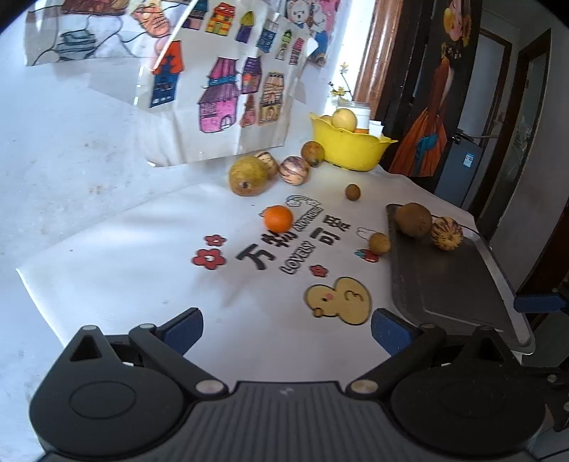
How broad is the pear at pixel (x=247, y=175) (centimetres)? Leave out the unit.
5.2
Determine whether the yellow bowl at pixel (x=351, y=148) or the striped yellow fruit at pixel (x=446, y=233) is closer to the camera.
striped yellow fruit
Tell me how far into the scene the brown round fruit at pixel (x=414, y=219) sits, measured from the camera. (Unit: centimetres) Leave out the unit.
34.5
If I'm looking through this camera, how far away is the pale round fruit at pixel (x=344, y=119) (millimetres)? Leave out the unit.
486
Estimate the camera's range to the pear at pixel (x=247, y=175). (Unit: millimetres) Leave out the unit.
323
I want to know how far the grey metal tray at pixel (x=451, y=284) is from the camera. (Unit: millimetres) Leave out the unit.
281
